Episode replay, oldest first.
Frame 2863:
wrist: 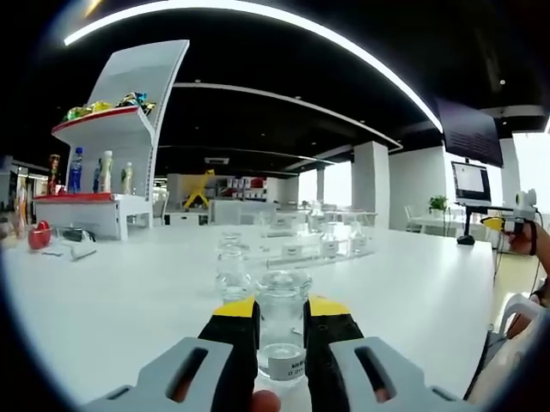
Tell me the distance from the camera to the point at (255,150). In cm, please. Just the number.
532
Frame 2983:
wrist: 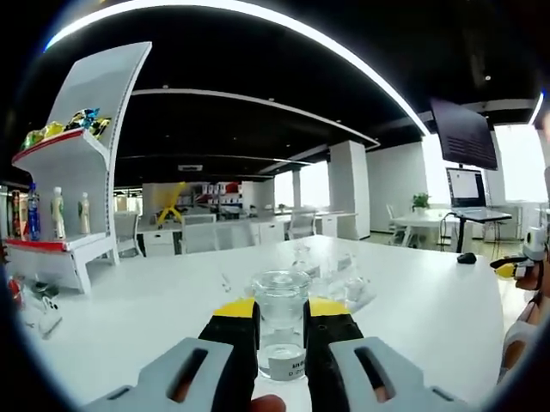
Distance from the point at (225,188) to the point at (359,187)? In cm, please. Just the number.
385
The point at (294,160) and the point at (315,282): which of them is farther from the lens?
point at (294,160)
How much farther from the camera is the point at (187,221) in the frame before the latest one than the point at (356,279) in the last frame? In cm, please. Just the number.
181
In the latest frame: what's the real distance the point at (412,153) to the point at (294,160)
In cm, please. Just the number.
365
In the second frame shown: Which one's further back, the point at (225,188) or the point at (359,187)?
point at (225,188)
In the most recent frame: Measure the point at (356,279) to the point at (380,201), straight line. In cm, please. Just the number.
534
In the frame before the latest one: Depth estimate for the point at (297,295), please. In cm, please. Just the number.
9
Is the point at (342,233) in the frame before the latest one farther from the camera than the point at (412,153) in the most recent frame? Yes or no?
no
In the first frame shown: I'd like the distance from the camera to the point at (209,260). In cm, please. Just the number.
42
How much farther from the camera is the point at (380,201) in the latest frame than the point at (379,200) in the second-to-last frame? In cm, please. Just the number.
75
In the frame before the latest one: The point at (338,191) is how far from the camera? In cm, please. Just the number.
569
